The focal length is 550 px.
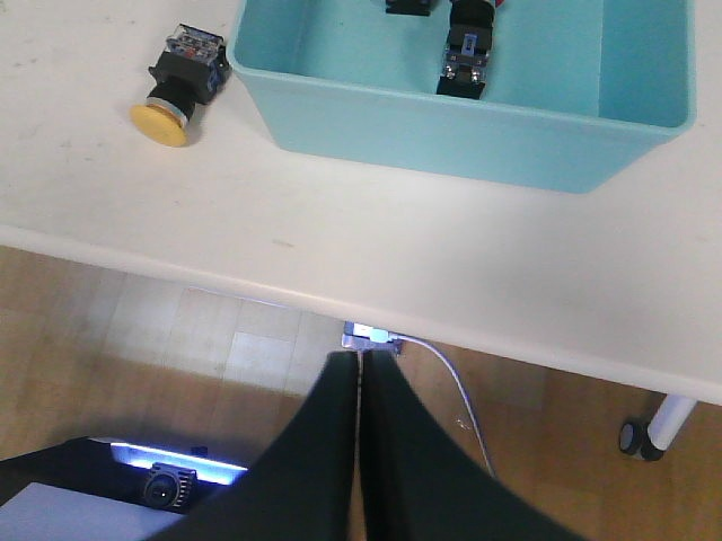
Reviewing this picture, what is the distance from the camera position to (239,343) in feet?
3.790

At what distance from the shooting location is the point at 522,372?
1.193 m

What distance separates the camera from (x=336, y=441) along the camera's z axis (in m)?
0.079

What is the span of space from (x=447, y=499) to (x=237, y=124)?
364 millimetres

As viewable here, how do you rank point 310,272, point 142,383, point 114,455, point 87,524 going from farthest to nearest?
point 142,383
point 114,455
point 87,524
point 310,272

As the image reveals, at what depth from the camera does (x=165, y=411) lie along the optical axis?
111.8 cm

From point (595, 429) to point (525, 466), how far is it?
6.47 inches

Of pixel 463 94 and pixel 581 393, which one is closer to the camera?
pixel 463 94

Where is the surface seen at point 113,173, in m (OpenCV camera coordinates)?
(-0.167, -0.058, 0.383)

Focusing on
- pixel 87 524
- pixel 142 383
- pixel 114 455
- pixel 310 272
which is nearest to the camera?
pixel 310 272

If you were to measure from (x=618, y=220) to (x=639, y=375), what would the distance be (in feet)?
0.333

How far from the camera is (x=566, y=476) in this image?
1.149 meters

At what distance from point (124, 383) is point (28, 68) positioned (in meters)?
0.853

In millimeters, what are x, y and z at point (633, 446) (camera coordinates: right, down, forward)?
(540, 371, 1097)

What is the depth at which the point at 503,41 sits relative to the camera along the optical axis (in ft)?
1.324

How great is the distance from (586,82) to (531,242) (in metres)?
0.124

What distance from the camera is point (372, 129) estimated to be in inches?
12.86

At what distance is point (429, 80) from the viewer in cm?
39.7

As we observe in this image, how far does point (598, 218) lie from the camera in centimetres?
37.3

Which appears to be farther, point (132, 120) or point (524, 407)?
point (524, 407)

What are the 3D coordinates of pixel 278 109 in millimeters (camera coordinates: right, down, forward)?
(-46, -85, 322)

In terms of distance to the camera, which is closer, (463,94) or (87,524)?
(463,94)

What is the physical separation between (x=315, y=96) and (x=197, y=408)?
96.1 centimetres
